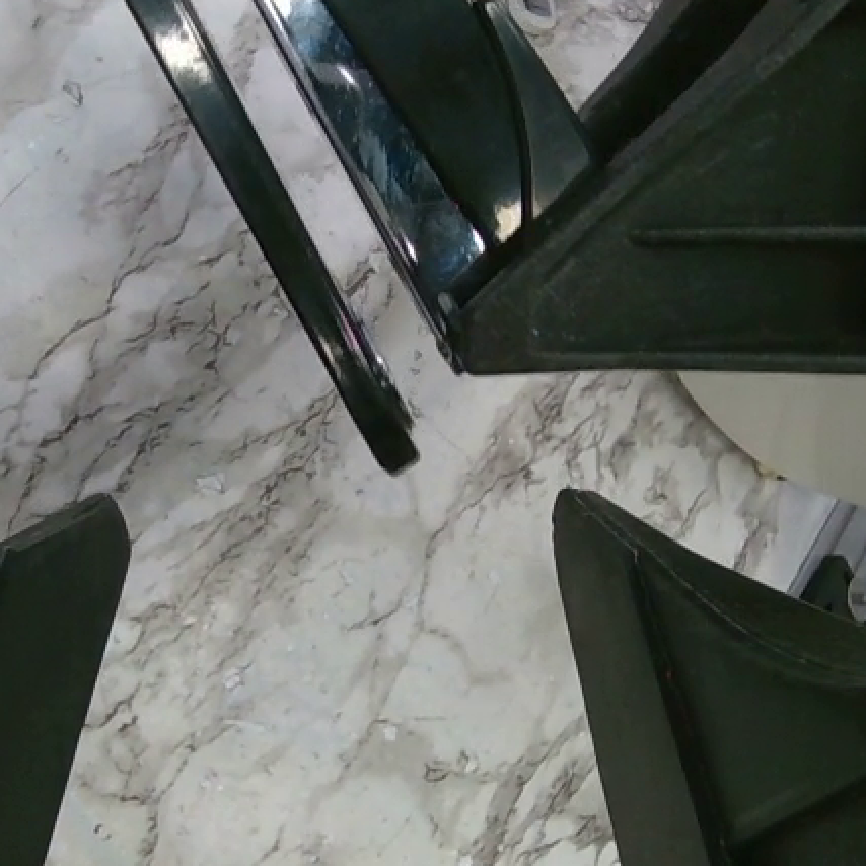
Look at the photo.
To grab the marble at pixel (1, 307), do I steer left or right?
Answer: left
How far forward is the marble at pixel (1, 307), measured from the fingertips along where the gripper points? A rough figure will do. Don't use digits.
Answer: eleven centimetres
